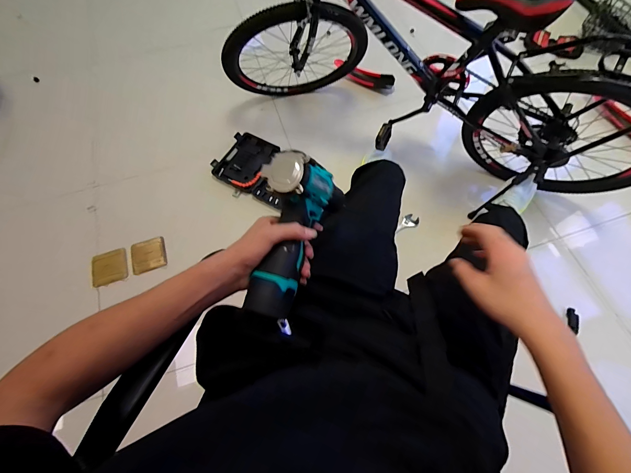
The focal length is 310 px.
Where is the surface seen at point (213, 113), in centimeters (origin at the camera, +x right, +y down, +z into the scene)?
(-48.8, -58.6, 145.9)

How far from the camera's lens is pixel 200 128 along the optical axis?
1.477 m

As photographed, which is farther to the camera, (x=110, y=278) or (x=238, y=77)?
(x=238, y=77)

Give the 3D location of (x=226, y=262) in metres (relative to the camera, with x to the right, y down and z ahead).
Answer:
(-0.100, 0.030, 0.345)

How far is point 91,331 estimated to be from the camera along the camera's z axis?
30.9 cm

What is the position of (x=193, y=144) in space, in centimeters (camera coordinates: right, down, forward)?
(-59.8, -45.1, 150.2)

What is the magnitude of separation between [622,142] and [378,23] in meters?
0.747

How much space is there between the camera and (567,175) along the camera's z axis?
1.057 metres

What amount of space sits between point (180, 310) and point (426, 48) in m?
1.838

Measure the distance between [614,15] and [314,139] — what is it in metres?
1.529

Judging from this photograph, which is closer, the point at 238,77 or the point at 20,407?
the point at 20,407

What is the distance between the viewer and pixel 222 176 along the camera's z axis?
47.05 inches

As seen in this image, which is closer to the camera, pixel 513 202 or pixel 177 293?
pixel 177 293

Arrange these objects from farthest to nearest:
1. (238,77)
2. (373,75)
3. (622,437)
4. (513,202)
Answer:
(373,75) → (238,77) → (513,202) → (622,437)

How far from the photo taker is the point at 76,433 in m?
0.318

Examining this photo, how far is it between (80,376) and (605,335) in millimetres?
1724

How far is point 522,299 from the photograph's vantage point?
32.7 cm

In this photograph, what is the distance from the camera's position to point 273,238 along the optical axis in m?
0.346

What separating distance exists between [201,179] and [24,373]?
1434 mm

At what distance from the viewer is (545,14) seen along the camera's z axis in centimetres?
58.7

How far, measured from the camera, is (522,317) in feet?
1.058

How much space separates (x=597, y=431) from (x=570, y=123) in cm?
101.0

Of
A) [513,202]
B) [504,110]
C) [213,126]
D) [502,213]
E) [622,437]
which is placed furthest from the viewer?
[213,126]
